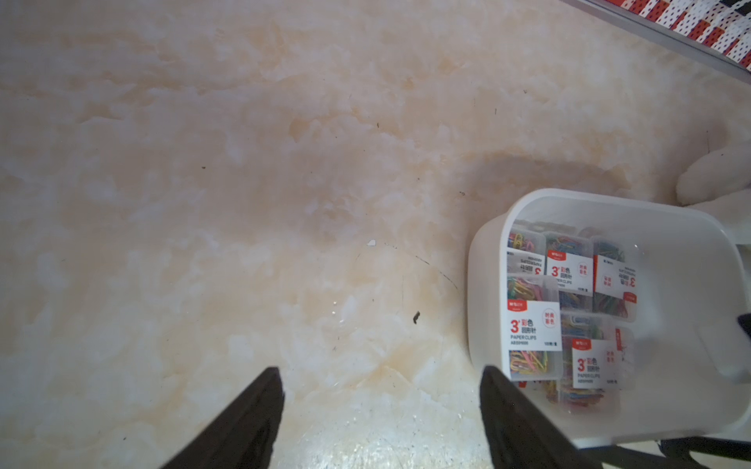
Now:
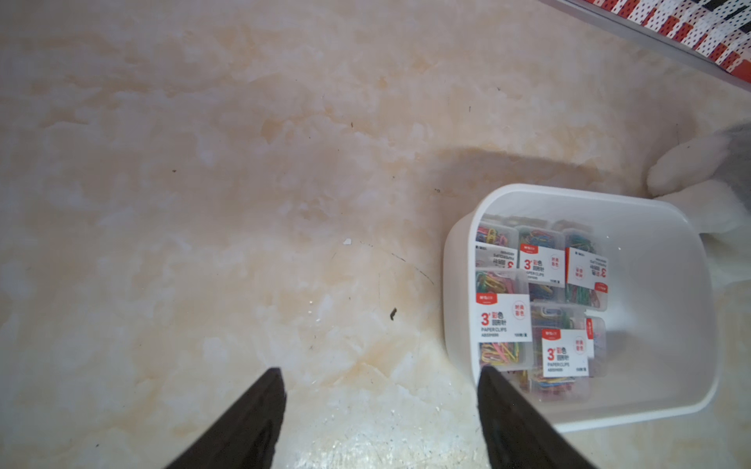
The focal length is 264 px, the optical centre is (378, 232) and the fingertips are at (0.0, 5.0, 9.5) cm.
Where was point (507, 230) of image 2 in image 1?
[534, 235]
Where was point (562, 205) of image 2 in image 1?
[591, 211]
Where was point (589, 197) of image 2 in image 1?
[621, 203]
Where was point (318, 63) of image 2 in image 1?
[345, 63]
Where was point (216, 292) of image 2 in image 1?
[243, 289]
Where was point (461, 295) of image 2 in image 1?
[490, 301]
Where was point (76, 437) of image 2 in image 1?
[105, 430]
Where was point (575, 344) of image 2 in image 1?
[606, 355]
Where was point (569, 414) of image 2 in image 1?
[599, 427]
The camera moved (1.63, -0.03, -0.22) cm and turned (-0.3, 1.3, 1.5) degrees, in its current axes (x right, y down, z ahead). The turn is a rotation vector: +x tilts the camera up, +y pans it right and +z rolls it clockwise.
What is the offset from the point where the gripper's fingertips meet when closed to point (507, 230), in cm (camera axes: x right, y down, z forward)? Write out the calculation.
Same point in image 1: (534, 235)
Lens distortion: small
Without the rotation = (534, 235) rotated by (0.3, -1.3, -1.5) degrees = (526, 230)
Disparity in x = 526 - 507 = 19 px
Pixels from centre = 526 - 378 = 148 px
Depth = (focal length * move right - pixels from centre * move ahead) / disparity = (264 * 1.63 - 148 * (-0.22)) / 19 = (430.32 - (-32.56)) / 19 = 462.88 / 19 = 24.4 cm
Right of the camera = (x - centre x) * depth / focal length = (507 - 378) * 24.4 / 264 = 11.9 cm
Down from the camera = (y - centre y) * depth / focal length = (230 - 232) * 24.4 / 264 = -0.2 cm
From the fingertips = (right, down, depth) - fingertips = (11.9, -0.2, 24.4) - (0.0, 5.0, 9.5) = (11.9, -5.2, 14.9) cm
Between the fingers? no
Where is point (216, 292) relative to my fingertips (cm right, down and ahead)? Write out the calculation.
Same point in image 1: (243, 289)
Lens distortion: small
Without the rotation = (243, 289) rotated by (0.3, -1.3, -1.5) degrees = (237, 292)
Disparity in x = 237 - 216 = 21 px
Pixels from centre = 237 - 378 = -141 px
Depth = (focal length * move right - pixels from centre * move ahead) / disparity = (264 * 1.63 - (-141) * (-0.22)) / 21 = (430.32 - 31.02) / 21 = 399.3 / 21 = 19.0 cm
Right of the camera: about -11.7 cm
Down from the camera: about 4.1 cm
From the fingertips = (right, down, depth) - fingertips = (-11.7, 4.1, 19.0) - (0.0, 5.0, 9.5) = (-11.7, -0.9, 9.5) cm
Between the fingers? no
